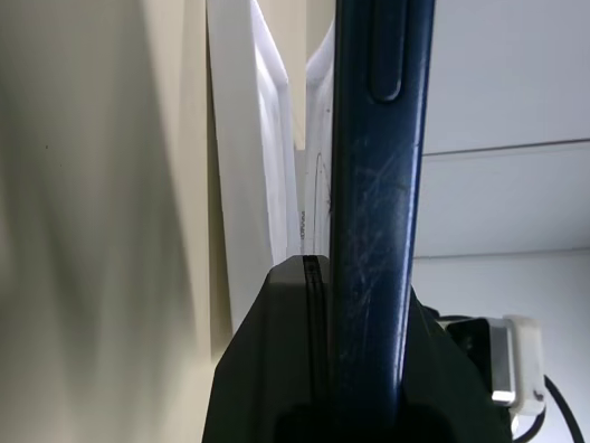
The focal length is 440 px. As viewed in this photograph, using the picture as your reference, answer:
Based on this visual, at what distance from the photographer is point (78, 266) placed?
12.4cm

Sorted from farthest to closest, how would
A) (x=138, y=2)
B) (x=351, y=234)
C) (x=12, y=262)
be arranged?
1. (x=138, y=2)
2. (x=12, y=262)
3. (x=351, y=234)

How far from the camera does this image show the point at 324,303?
71 mm

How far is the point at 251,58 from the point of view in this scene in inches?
8.93

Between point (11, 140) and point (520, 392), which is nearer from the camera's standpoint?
point (11, 140)

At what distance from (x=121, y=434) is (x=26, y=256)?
0.237ft

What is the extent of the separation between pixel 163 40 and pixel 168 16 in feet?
0.046

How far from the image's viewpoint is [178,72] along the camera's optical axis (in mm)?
198

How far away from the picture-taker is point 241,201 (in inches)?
8.81

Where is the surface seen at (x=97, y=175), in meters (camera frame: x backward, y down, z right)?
(-0.135, -0.014, -0.061)

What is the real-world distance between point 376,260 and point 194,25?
200 millimetres

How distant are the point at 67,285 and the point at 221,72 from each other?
149 mm

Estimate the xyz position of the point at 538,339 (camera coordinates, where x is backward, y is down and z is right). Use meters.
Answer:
(-0.221, 0.059, 0.122)

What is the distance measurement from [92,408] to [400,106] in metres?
0.125

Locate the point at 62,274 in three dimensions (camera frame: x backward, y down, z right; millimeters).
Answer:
(-117, 14, -63)

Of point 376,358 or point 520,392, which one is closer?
point 376,358

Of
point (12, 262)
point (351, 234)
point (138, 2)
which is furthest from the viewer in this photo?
point (138, 2)

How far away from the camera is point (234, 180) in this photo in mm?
225

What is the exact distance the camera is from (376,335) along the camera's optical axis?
0.058 meters

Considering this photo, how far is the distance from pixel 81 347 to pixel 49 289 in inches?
0.86

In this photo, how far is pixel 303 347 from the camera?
2.60 inches

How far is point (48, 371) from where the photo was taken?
111 mm

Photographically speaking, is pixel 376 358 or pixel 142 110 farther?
pixel 142 110
